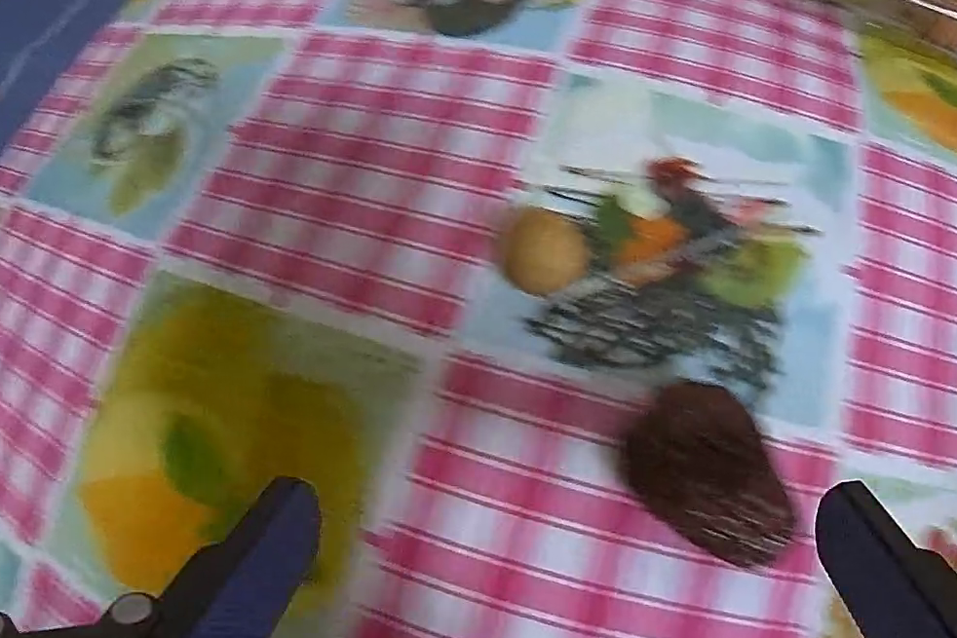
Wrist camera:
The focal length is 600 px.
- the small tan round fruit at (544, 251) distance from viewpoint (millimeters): 172
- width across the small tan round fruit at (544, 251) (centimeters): 2.8
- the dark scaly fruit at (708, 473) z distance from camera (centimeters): 13.6
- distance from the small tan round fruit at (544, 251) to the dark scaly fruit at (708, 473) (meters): 0.077
